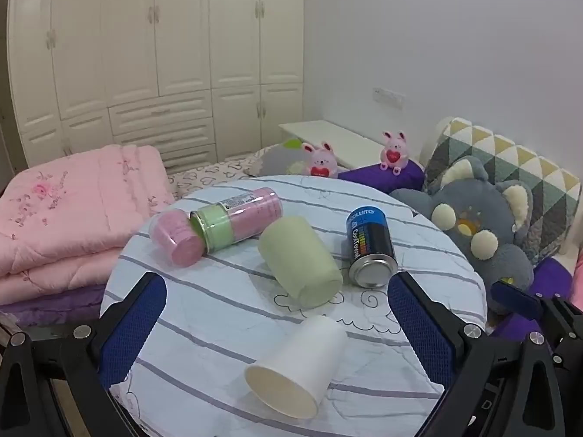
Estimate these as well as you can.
- If this photo were flipped left-to-right, would the white paper cup located at (x=292, y=378) be to the left or right of the grey plush located at (x=480, y=206)?
(A) right
(B) left
- (A) right
- Does the grey plush located at (x=480, y=206) fall short of being as close to the camera as the blue-topped can located at (x=373, y=265)?
(A) no
(B) yes
- (B) yes
- Does the grey plush located at (x=480, y=206) come before or after the image centre in a left-to-right scan?
(A) after
(B) before
- (A) after
- If both were the same real size, which would look smaller in the photo: the white paper cup located at (x=292, y=378) or the blue-topped can located at (x=373, y=265)?
(A) the white paper cup
(B) the blue-topped can
- (B) the blue-topped can
- Which fits the blank to make this true, farther from or closer to: 'the grey plush located at (x=480, y=206) is ___ the camera than the white paper cup located at (x=292, y=378)'?
(A) farther from
(B) closer to
- (A) farther from
- If the picture were flipped upside down, would the white paper cup located at (x=292, y=378) be above the grey plush located at (x=480, y=206)?
(A) yes
(B) no
- (A) yes
